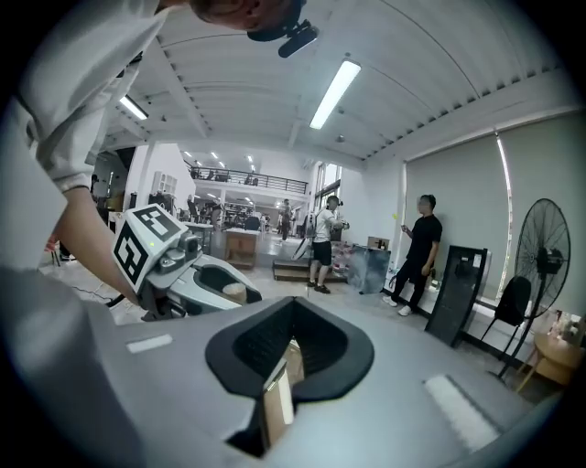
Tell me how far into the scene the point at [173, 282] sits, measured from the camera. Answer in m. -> ~0.116 meters
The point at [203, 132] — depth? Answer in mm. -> ~2228 millimeters
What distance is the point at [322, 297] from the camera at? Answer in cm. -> ~187.7 centimeters
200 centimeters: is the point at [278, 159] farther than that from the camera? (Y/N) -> Y
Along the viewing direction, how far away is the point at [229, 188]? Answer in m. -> ~3.786 meters
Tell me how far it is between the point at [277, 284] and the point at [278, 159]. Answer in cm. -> ~342.2 centimeters
